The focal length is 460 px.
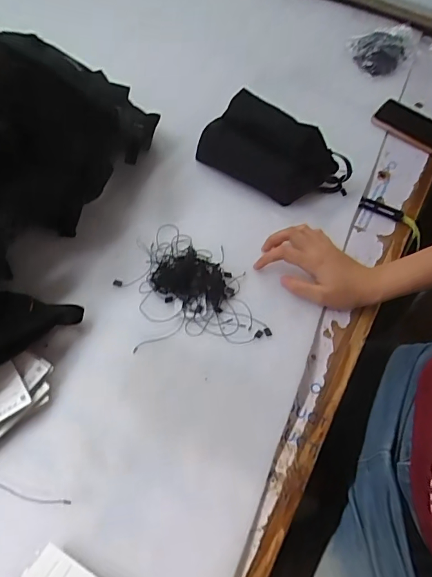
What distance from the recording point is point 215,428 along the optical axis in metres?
0.470

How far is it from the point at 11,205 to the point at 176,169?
10.09 inches

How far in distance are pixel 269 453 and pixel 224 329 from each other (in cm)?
14.4

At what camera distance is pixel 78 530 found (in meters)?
0.404

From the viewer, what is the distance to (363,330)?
549mm

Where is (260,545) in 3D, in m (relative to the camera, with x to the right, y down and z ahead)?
(0.041, 0.235, 0.417)

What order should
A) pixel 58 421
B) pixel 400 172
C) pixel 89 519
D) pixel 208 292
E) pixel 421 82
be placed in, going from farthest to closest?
1. pixel 421 82
2. pixel 400 172
3. pixel 208 292
4. pixel 58 421
5. pixel 89 519

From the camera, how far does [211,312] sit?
1.768ft

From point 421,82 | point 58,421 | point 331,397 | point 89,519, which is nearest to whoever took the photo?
point 89,519

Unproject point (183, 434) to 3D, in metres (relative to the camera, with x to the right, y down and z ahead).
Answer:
(-0.033, 0.147, 0.463)

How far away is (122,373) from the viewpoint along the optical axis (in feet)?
1.596

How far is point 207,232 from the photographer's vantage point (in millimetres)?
619

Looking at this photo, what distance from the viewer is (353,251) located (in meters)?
0.631

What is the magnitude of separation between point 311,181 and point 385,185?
5.65 inches

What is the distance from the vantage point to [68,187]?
0.546 metres

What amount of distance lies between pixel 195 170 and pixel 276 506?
46.2 cm

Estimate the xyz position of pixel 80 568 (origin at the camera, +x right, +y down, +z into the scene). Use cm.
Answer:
(-11.4, 23.4, 38.3)

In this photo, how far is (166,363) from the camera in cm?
49.8

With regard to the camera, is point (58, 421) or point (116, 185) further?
point (116, 185)

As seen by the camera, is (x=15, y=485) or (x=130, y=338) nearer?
(x=15, y=485)

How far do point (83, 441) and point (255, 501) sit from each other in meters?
0.176

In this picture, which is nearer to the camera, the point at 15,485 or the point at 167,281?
the point at 15,485

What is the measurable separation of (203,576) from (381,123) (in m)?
0.731
